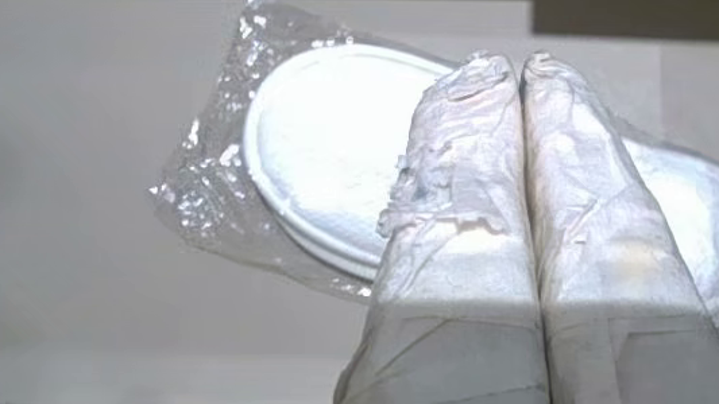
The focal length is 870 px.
| pixel (62,314) distance from lens | 499 mm |
| depth to pixel (336,61) | 474 mm |
| pixel (51,164) camera range | 517 mm |
| lens-to-pixel (331,294) distance | 482 mm |
| pixel (358,68) z-depth | 470 mm |
